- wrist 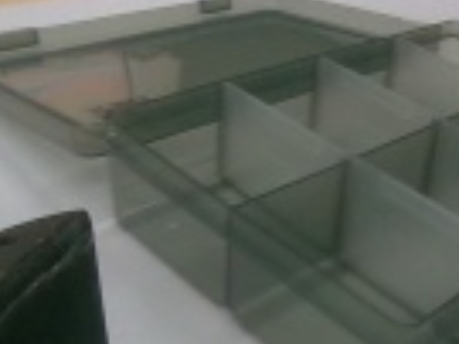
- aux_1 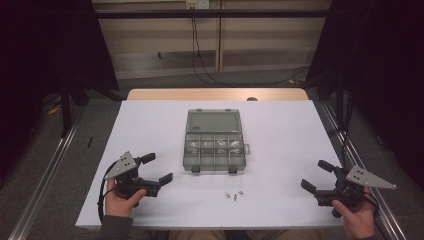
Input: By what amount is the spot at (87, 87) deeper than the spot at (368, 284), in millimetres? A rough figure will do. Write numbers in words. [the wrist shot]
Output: one hundred four millimetres
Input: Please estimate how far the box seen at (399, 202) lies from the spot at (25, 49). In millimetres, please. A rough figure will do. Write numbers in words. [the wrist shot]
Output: two hundred twenty-one millimetres
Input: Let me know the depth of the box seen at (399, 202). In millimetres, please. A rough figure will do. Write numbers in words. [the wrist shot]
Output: two hundred twenty-one millimetres
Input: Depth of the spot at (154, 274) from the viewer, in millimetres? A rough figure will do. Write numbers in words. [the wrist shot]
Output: two hundred forty-six millimetres
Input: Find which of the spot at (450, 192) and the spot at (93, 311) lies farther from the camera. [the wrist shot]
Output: the spot at (450, 192)
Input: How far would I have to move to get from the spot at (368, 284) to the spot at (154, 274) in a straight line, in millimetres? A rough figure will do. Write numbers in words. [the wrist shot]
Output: sixty-nine millimetres
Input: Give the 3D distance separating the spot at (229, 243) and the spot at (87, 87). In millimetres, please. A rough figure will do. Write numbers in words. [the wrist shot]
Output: one hundred sixty-four millimetres
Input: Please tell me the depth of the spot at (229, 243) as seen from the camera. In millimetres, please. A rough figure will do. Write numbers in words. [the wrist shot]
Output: two hundred six millimetres
